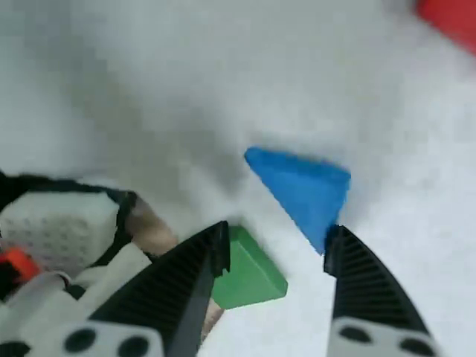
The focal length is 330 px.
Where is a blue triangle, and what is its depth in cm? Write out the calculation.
Location: (309, 189)
Edges: (281, 204), (332, 164)
Span in pixels = √((332 − 281)² + (204 − 164)²) = 65 px
Physical span ≈ 2.1 cm
Depth = focal length × physical span / span in pixels = 330 × 2.1 / 65 = 10.7 cm
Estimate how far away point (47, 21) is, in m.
0.11
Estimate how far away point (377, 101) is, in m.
0.10
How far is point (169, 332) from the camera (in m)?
0.08
